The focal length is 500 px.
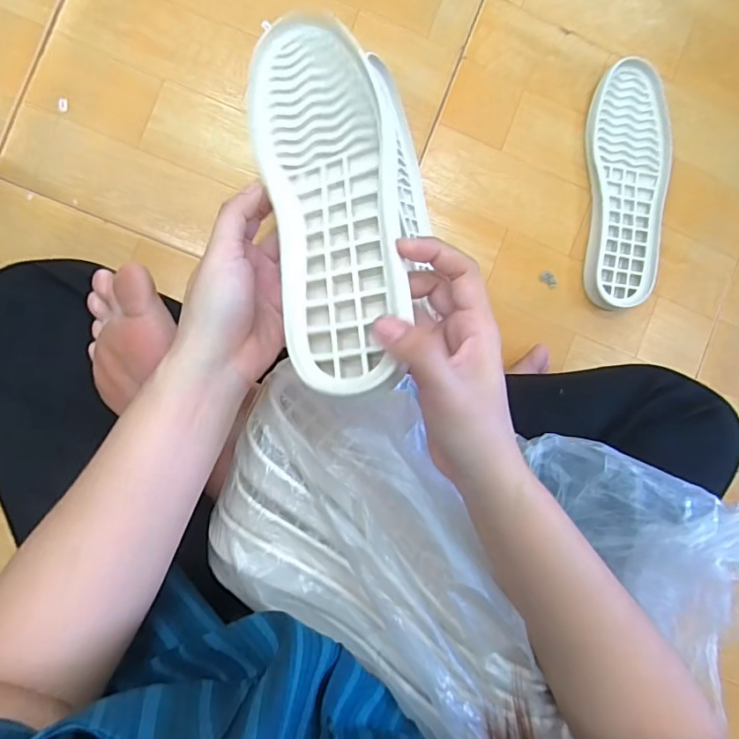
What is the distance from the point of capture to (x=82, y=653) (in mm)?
267

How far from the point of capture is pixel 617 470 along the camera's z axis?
0.34 meters

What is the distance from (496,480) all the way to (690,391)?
22.6cm

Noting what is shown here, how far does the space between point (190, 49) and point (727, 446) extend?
0.64 metres

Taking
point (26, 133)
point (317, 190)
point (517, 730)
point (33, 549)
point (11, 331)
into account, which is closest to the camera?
point (517, 730)

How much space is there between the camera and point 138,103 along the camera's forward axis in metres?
0.52

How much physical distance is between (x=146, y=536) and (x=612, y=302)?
1.702 feet

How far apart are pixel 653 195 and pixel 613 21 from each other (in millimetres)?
207

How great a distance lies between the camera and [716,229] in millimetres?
604

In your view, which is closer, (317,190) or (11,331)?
(317,190)

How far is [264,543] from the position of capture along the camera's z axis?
343 mm

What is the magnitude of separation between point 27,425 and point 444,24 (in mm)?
583

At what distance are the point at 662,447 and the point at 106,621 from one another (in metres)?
0.40

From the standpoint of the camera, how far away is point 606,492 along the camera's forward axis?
0.35m

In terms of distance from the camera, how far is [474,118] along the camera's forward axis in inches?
22.19

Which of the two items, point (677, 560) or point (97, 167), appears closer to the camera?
point (677, 560)

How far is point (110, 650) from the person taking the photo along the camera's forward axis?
11.15 inches

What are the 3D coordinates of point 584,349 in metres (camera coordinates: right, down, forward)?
(0.247, -0.023, 0.574)

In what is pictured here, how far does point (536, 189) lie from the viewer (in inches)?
22.42

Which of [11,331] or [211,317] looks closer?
[211,317]

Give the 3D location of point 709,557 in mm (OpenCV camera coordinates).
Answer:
(219, 121, 322)

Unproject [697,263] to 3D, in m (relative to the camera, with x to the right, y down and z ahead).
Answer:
(0.391, -0.127, 0.596)

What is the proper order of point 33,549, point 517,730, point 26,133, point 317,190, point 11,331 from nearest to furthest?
point 517,730
point 33,549
point 317,190
point 11,331
point 26,133
